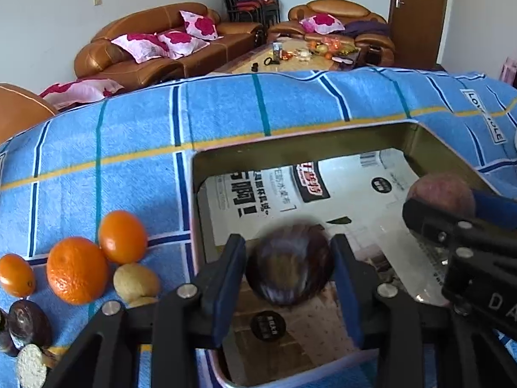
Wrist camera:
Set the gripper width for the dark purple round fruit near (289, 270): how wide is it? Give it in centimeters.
3.9 cm
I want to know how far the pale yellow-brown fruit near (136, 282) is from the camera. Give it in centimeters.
12.4 cm
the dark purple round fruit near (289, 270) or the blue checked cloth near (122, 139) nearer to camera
the dark purple round fruit
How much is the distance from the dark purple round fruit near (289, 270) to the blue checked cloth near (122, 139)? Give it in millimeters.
189 mm
